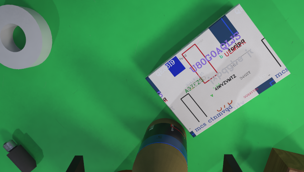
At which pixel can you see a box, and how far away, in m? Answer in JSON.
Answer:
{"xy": [217, 72], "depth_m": 0.221}

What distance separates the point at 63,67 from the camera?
26.7cm

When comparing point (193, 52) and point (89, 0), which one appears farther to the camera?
point (89, 0)

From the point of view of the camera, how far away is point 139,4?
0.782ft

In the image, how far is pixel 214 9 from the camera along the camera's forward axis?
0.229 metres

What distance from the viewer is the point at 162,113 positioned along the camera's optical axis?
0.263 m

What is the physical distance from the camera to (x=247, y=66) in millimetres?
216

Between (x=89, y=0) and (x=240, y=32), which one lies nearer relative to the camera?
(x=240, y=32)

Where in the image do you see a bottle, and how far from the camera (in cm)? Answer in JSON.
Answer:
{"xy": [162, 148], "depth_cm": 19.4}

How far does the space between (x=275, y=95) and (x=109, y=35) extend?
198 mm

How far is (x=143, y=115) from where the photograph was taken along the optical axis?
26.7cm

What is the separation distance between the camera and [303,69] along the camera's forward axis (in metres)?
0.230

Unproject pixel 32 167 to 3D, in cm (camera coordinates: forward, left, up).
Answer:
(29.2, 16.0, -11.0)

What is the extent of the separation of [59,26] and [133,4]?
91 millimetres

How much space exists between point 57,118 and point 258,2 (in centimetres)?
27.4

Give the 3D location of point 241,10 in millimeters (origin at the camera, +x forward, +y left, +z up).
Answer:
(206, -85, 71)

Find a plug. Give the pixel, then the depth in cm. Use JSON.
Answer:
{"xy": [20, 156], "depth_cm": 28.6}

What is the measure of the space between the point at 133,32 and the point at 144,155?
5.29 inches

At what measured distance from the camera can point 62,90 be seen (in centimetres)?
27.5

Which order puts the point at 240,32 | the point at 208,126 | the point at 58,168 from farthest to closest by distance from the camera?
1. the point at 58,168
2. the point at 208,126
3. the point at 240,32
